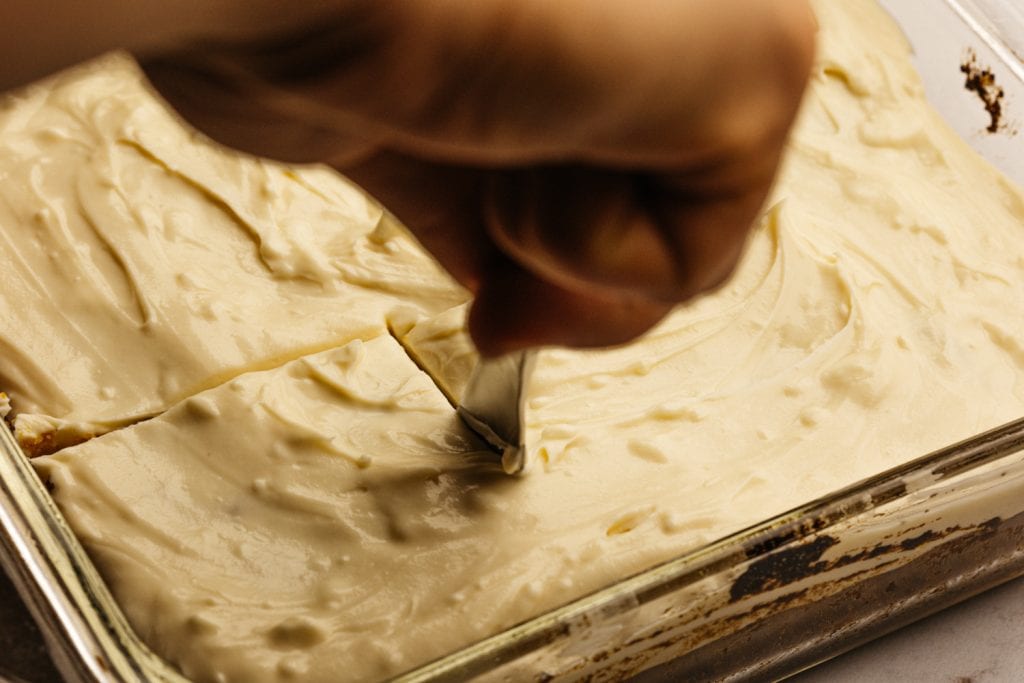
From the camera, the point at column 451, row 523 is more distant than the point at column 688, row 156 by 0.12 metres.
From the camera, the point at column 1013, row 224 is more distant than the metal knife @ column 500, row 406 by 0.10 metres.
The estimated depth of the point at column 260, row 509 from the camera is 0.53 metres.
